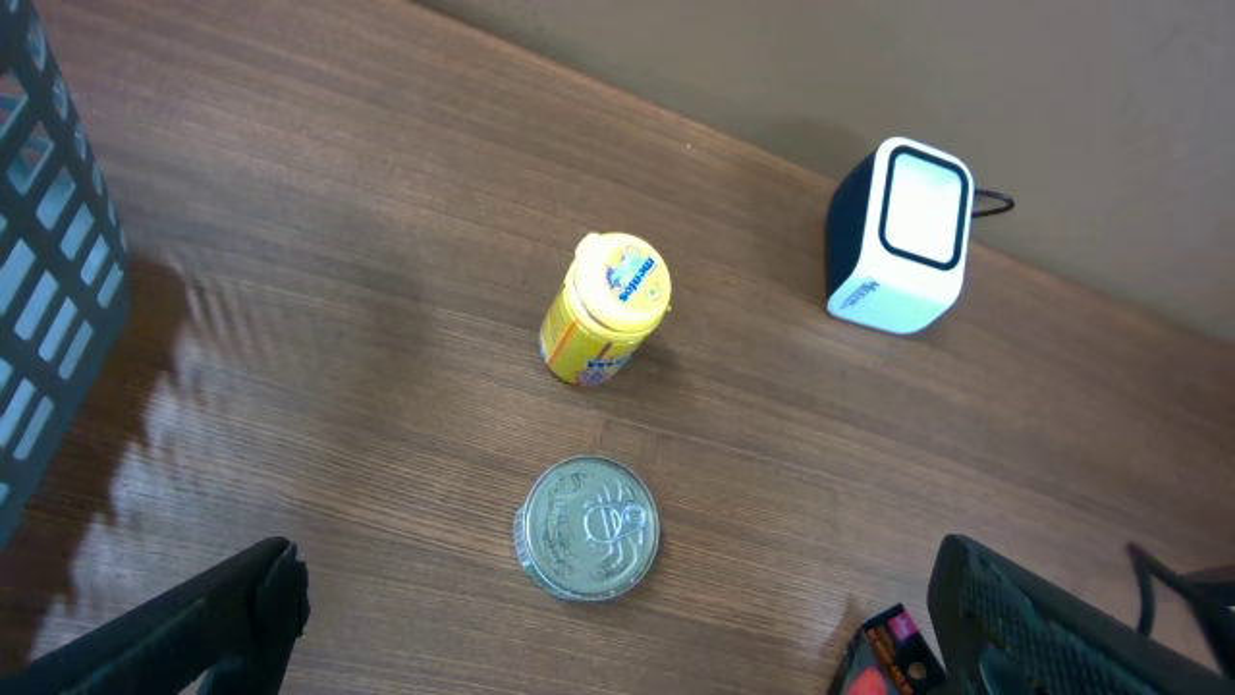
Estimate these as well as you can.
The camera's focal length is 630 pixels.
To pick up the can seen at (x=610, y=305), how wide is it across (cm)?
About 5.3 centimetres, judging by the image.
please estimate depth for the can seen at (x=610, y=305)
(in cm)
Maybe 31.4 centimetres.
